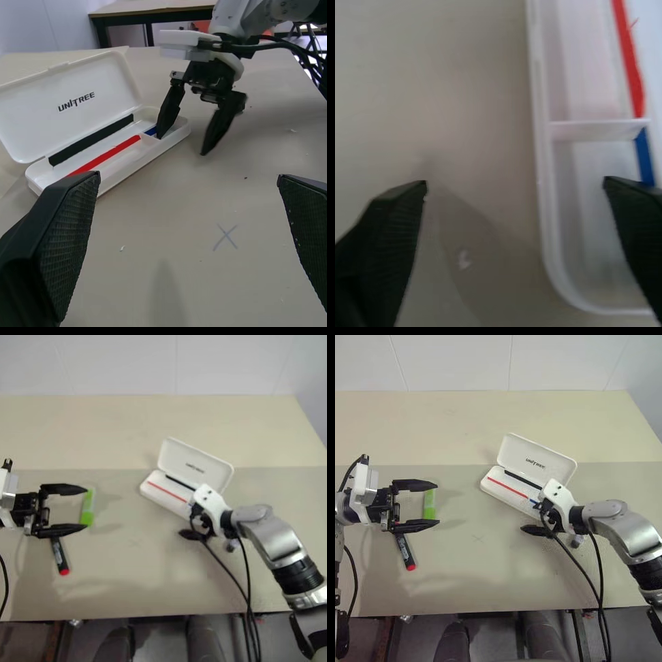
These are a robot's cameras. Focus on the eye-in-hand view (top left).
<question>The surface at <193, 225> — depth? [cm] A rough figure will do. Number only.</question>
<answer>22</answer>
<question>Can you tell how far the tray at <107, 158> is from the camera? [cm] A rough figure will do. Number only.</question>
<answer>32</answer>
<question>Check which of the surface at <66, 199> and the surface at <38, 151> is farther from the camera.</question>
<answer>surface at <38, 151></answer>
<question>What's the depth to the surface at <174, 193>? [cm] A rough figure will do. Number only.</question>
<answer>25</answer>
